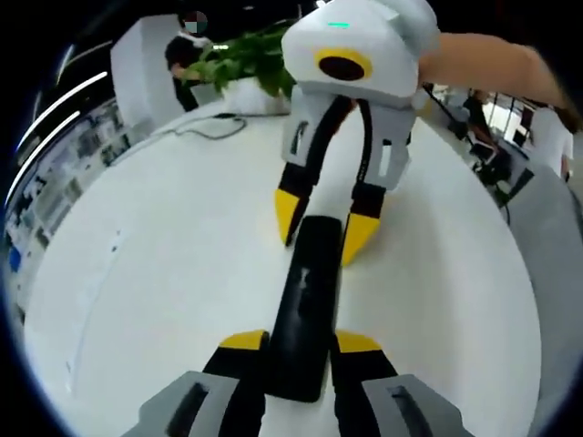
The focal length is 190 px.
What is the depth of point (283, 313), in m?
0.119
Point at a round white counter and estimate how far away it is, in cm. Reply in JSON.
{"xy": [155, 273], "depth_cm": 15.8}
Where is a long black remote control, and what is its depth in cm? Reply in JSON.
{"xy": [305, 309], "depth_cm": 11.7}
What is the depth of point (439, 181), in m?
0.265
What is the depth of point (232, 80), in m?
0.361
